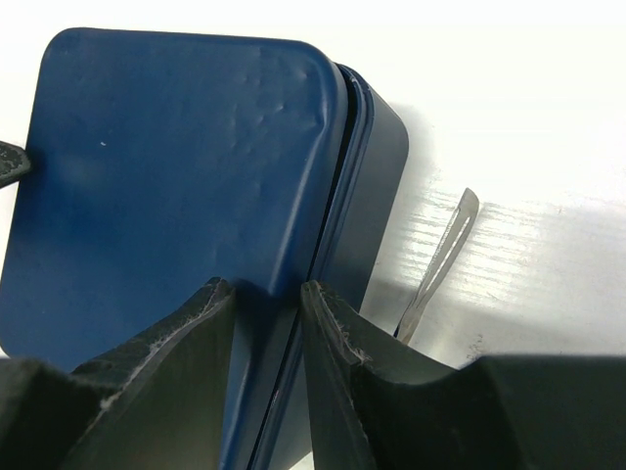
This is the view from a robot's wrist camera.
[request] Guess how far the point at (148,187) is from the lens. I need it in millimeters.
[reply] Approximately 170 millimeters
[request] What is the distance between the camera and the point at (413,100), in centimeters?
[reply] Approximately 19.7 centimeters
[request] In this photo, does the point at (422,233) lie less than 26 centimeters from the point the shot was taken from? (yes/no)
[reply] Yes
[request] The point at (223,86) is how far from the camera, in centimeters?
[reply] Approximately 15.3 centimeters
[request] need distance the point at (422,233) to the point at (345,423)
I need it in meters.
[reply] Approximately 0.136 meters
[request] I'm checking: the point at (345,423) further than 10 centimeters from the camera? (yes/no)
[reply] No
